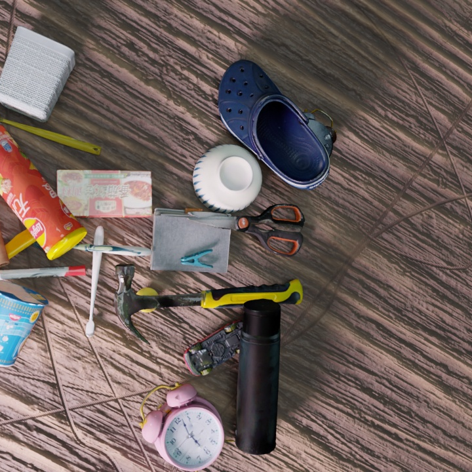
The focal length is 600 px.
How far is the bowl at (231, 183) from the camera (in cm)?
99.4
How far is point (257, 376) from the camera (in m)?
0.940
